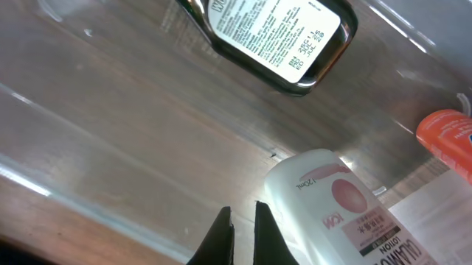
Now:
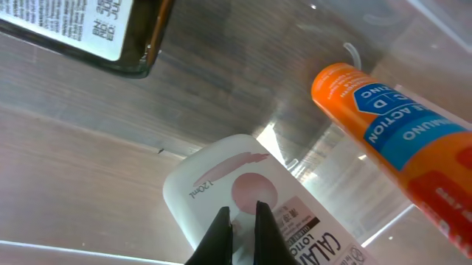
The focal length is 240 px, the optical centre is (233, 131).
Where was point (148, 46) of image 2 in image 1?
[316, 77]
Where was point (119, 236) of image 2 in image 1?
[210, 221]
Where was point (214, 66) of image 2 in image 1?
[339, 96]
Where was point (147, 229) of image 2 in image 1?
[234, 220]
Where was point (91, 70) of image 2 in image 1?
[246, 84]
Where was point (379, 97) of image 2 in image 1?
out of view
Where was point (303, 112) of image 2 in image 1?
[403, 146]
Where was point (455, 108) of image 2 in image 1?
out of view
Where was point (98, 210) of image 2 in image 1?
[203, 194]
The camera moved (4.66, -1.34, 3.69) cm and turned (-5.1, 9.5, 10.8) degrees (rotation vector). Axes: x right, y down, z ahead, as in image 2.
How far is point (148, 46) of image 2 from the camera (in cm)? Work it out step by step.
In image 1: (316, 77)
Lens distortion: small
Corrected for the turn = (316, 77) rotated by (5.1, -9.5, -10.8) degrees = (262, 46)
Parallax in x = 262 - 148 = 114 px
Pixels from centre = 262 - 233 = 29 px
Depth = (focal length * move right - pixels from centre * move ahead) / parallax = (240 * 4.66 - 29 * 3.69) / 114 = (1118.4 - 107.01) / 114 = 1011.39 / 114 = 8.9 cm
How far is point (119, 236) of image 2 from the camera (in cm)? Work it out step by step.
In image 1: (210, 221)
Lens distortion: small
Corrected for the turn = (210, 221) rotated by (5.1, -9.5, -10.8) degrees = (186, 206)
Parallax in x = 186 - 119 = 67 px
Pixels from centre = 186 - 233 = -47 px
Depth = (focal length * move right - pixels from centre * move ahead) / parallax = (240 * 4.66 - (-47) * 3.69) / 67 = (1118.4 - (-173.43)) / 67 = 1291.83 / 67 = 19.3 cm
